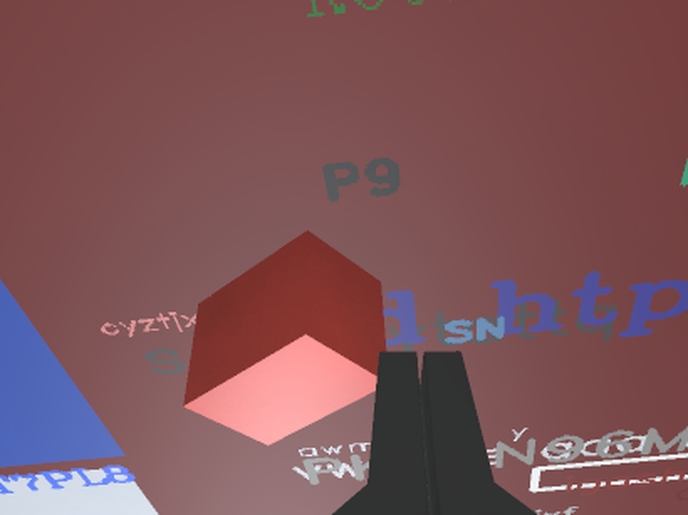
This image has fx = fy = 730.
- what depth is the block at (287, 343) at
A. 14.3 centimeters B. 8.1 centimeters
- A
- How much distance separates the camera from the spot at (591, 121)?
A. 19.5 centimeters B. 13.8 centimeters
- B
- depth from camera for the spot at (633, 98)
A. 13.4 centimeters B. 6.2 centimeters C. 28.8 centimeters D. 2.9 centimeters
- A
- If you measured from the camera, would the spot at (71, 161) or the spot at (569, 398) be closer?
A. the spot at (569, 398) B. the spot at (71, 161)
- B
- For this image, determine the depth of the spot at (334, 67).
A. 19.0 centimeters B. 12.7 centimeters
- B
